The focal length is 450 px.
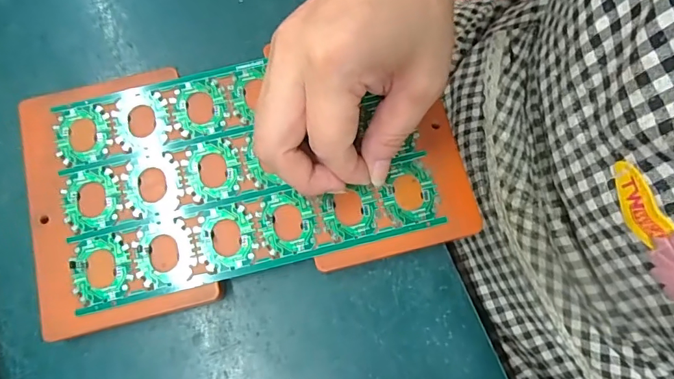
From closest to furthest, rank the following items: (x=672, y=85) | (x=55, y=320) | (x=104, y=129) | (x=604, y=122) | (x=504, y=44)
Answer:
1. (x=672, y=85)
2. (x=604, y=122)
3. (x=55, y=320)
4. (x=104, y=129)
5. (x=504, y=44)

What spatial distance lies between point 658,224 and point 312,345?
17.0 centimetres

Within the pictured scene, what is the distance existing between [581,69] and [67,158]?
0.267 metres

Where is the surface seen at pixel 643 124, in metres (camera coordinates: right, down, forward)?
(0.116, -0.024, 0.175)

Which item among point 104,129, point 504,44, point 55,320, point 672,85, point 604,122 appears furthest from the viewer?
point 504,44

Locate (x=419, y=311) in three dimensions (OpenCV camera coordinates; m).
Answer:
(0.045, 0.067, 0.251)

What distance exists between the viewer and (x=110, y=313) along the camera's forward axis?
0.765 ft

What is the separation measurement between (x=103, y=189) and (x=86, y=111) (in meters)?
0.049

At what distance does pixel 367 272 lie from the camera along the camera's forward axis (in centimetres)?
25.7

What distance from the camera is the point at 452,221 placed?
0.248m

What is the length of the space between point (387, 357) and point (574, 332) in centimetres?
11.9

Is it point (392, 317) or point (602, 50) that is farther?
point (392, 317)

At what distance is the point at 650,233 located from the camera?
0.614ft

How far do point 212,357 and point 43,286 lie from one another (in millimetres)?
97

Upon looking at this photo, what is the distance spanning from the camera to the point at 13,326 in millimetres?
245

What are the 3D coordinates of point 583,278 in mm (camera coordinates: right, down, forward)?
(138, 50, 258)

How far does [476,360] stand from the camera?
9.56 inches

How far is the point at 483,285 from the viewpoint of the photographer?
32.3cm

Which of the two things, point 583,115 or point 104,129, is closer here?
point 583,115

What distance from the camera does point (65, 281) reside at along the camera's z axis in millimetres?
237

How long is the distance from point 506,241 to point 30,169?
11.25 inches

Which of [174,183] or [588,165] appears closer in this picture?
[588,165]

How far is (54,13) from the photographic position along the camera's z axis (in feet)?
0.954
